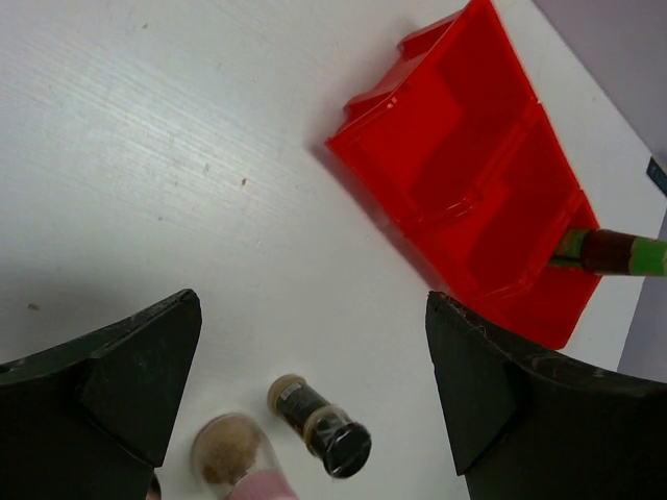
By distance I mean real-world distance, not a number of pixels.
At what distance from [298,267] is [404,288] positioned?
131 millimetres

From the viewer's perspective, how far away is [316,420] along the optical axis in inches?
12.35

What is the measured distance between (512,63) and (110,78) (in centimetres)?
33.3

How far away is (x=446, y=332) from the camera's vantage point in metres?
0.12

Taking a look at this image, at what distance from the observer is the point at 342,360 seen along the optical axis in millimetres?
410

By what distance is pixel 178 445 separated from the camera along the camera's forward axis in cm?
33.7

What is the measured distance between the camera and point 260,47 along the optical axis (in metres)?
0.33

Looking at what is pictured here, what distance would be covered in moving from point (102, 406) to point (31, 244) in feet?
0.78

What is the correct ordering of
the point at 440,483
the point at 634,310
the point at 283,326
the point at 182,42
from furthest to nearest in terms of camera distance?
the point at 634,310
the point at 440,483
the point at 283,326
the point at 182,42

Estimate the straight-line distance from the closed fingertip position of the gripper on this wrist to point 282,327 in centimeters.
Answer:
23.1

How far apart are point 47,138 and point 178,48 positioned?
0.11 m

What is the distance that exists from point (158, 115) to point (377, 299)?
26.3 centimetres

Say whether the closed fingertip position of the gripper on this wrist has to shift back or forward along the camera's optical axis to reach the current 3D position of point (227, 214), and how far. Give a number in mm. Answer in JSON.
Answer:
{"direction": "forward", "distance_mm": 184}

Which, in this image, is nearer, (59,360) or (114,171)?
(59,360)

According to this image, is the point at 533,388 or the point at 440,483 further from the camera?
the point at 440,483

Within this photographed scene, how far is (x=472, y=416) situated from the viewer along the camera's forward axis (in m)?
0.10

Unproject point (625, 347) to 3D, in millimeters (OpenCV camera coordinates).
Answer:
(560, 175, 755)

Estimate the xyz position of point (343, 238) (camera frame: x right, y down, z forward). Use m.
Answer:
(0.017, -0.015, 0.393)

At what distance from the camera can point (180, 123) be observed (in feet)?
1.00

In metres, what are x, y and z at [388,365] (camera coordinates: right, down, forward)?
(0.068, 0.120, 0.442)

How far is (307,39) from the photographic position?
0.35 meters

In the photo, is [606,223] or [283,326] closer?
[283,326]

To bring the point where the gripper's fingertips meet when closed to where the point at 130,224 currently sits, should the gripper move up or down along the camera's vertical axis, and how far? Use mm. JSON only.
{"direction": "up", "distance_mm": 38}

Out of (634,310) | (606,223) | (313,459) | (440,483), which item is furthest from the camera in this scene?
(634,310)

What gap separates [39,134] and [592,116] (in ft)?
2.17

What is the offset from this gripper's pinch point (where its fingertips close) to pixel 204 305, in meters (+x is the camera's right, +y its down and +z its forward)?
(-0.093, 0.026, 0.184)

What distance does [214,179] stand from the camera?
324 millimetres
